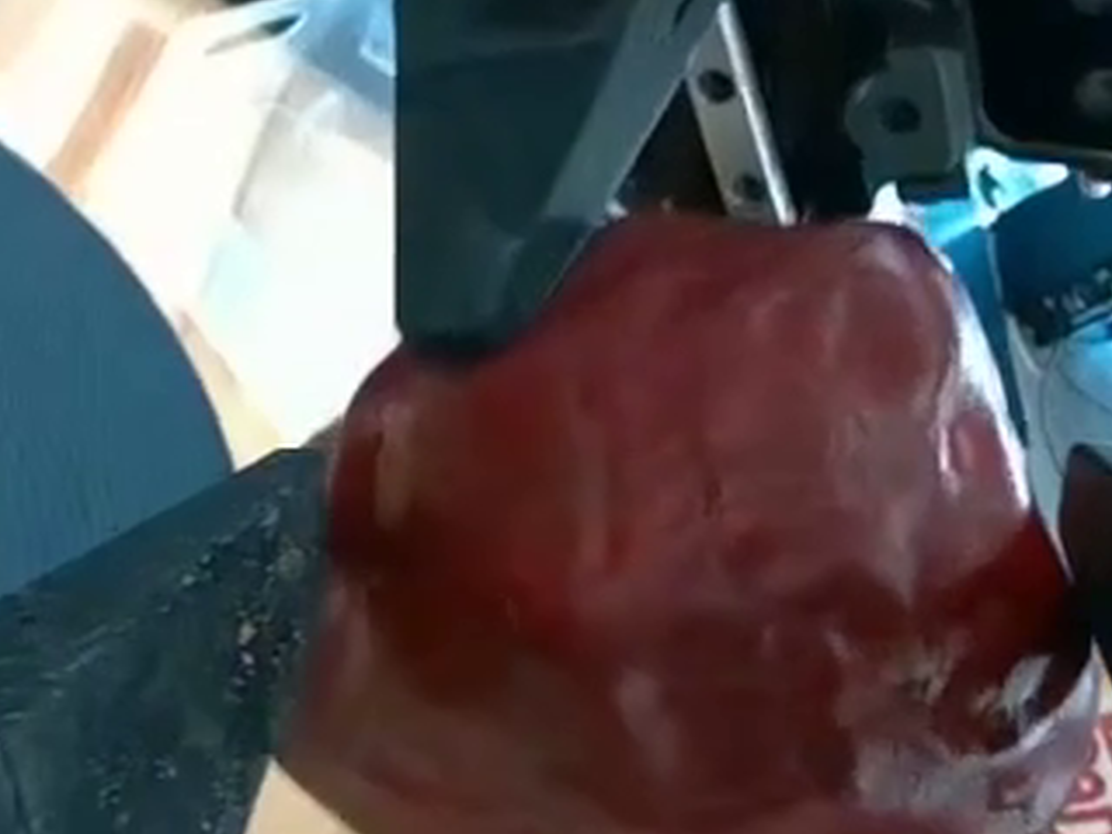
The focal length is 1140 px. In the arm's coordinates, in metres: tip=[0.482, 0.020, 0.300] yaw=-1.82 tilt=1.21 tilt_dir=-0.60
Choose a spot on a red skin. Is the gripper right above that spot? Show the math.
Red skin: pixel (689, 585)
Where the gripper would land: (720, 510)
Offset right in the picture ≈ -0.012 m
Offset up in the picture ≈ -0.014 m
Picture right, in the arm's axes = (cos(yaw), sin(yaw)) = (cos(-1.82), sin(-1.82)) = (-0.247, -0.969)
Picture up, in the arm's axes = (-sin(yaw), cos(yaw)) = (0.969, -0.247)
Move = offset right × picture right + offset up × picture up = -0.012 × (-0.247, -0.969) + (-0.014) × (0.969, -0.247) = (-0.011, 0.015) m
Goal = tip + move = (0.482, 0.020) + (-0.011, 0.015) = (0.471, 0.035) m
Length of the move = √((-0.011)² + 0.015²) = 0.019 m
Lined up (within 0.02 m)? 0.019 < 0.02, so yes
